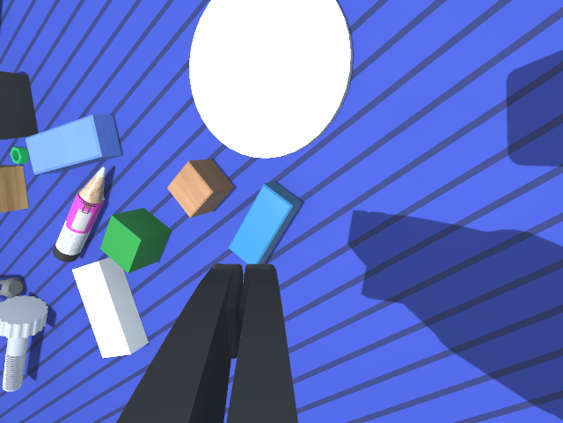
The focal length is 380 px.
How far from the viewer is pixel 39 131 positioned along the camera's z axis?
12.15 inches

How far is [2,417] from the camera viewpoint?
16.49 inches

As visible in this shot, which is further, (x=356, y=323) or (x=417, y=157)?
(x=356, y=323)

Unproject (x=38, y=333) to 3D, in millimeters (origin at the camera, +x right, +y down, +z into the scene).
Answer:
(-228, 114, 360)

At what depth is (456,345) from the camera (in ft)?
0.65

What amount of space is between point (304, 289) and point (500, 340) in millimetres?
103

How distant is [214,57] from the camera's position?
0.733 ft

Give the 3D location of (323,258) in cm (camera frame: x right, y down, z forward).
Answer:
(2.4, 2.7, 22.0)

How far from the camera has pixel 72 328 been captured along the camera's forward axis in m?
0.34

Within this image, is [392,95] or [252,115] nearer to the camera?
[392,95]

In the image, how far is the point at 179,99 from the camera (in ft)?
0.80

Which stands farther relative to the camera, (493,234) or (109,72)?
(109,72)

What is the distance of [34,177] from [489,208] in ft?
1.10

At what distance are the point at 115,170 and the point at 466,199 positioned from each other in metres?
0.23

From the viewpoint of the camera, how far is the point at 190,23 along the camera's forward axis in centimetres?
23.1

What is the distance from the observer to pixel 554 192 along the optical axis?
167mm

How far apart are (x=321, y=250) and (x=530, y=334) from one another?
4.25 inches
